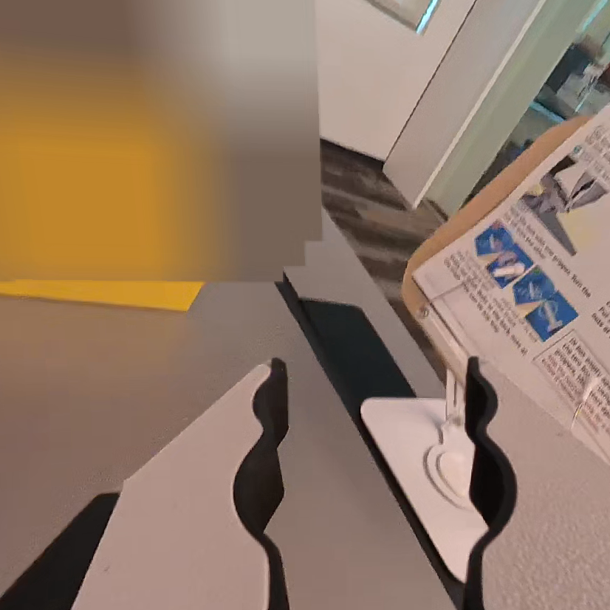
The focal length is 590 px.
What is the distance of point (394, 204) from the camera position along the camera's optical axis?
3585 mm

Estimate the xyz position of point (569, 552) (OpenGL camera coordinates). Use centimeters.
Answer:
(3.6, -3.3, -7.1)

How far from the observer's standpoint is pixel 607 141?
49.8 cm

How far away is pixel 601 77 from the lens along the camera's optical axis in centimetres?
378.9

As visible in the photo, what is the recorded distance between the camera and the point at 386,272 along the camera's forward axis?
9.122 feet

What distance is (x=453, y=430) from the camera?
64.7 centimetres

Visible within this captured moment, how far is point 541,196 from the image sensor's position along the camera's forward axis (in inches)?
20.40

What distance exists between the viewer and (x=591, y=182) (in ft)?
1.615

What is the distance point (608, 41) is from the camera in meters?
4.042

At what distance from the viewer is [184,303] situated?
23.73 inches
